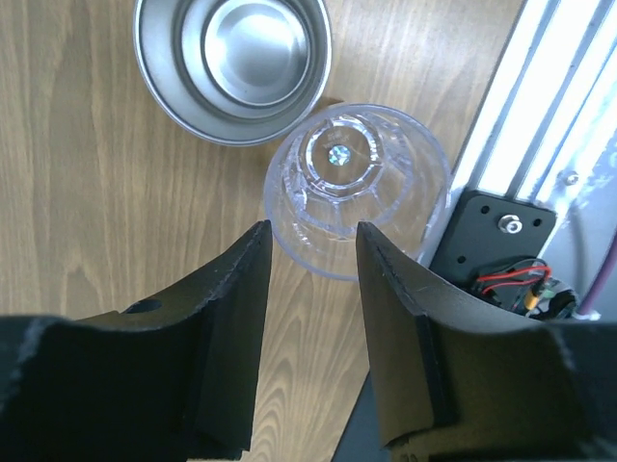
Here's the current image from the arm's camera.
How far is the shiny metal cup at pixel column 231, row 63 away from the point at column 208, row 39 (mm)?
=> 17 mm
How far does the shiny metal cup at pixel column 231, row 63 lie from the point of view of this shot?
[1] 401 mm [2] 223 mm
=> [2]
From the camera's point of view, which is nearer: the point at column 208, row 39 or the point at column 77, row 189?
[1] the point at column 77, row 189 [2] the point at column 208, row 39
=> [2]
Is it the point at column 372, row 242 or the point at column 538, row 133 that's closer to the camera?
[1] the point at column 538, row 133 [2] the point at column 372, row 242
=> [2]
